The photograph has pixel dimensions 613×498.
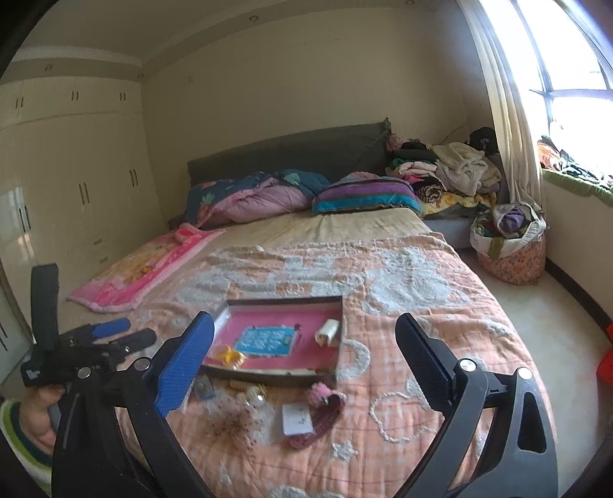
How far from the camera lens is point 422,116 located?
1846 mm

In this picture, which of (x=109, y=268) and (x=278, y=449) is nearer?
(x=278, y=449)

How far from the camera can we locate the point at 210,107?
85.84 inches

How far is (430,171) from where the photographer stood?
148.6cm

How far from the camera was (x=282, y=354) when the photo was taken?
419 millimetres

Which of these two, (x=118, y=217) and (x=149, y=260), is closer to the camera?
(x=149, y=260)

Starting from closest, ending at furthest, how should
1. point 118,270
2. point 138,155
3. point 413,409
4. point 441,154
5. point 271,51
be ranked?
point 413,409, point 118,270, point 441,154, point 271,51, point 138,155

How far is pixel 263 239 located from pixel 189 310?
0.60m

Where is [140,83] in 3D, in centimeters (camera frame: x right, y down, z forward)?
(-229.5, -233.6, 202.0)

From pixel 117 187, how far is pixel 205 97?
1459 mm

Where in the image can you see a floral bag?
(513, 245)

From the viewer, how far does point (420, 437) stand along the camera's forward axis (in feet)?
0.70

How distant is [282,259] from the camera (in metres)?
0.85

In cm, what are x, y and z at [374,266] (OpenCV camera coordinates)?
(21.2, 4.5, 69.5)

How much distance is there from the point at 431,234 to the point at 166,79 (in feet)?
11.08

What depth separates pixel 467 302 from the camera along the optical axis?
429 mm

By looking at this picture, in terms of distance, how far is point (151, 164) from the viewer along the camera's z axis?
2.51m

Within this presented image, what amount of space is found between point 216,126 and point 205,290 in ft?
7.47
